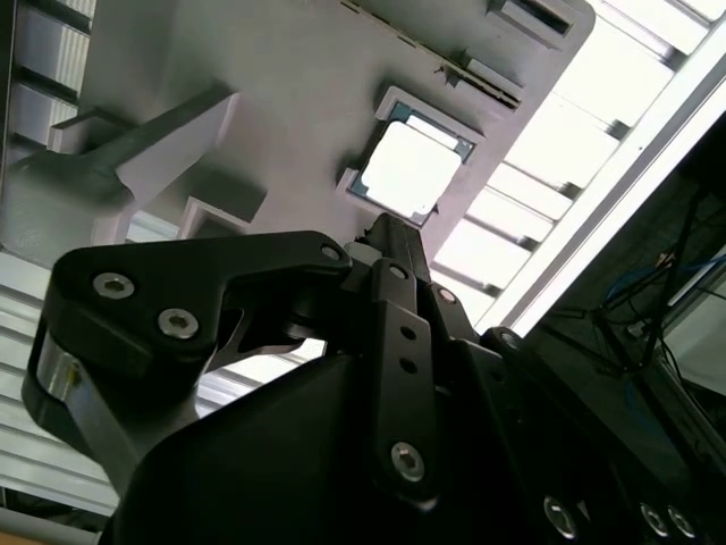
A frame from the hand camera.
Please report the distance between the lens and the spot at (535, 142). Somewhere near 0.248 m.
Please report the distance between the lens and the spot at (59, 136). Somewhere near 0.212 m.
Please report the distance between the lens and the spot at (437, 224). Somewhere near 0.270 m.
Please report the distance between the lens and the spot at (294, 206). Somewhere near 0.267 m.
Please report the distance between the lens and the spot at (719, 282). Somewhere near 1.092 m.
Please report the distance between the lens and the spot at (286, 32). Somewhere near 0.219 m.
